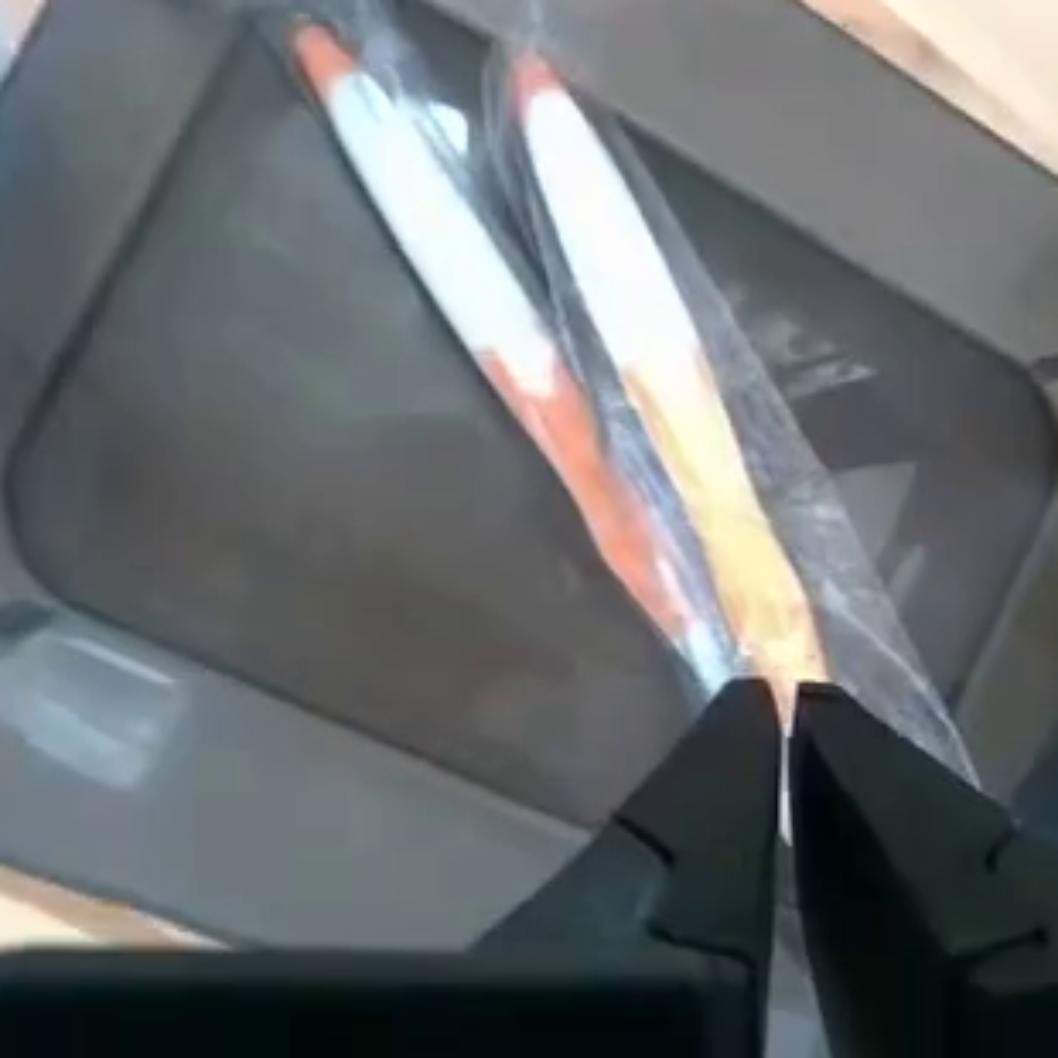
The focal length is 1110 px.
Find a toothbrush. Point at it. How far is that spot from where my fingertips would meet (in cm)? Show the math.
Where the fingertips would meet: pixel (787, 723), depth: about 10.9 cm
Toothbrush: pixel (605, 240), depth: about 18.8 cm
Ahead = object depth - fingertip depth = 18.8 - 10.9 = 7.9 cm
Right of the fingertips: about -2.3 cm
Down from the fingertips: about -6.8 cm
Straight-line distance = sqrt(ahead^2 + right^2 + down^2) = sqrt(7.9^2 + (-2.3)^2 + (-6.8)^2) = 10.7 cm
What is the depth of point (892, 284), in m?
0.22
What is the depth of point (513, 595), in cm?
20.2
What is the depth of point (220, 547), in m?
0.19
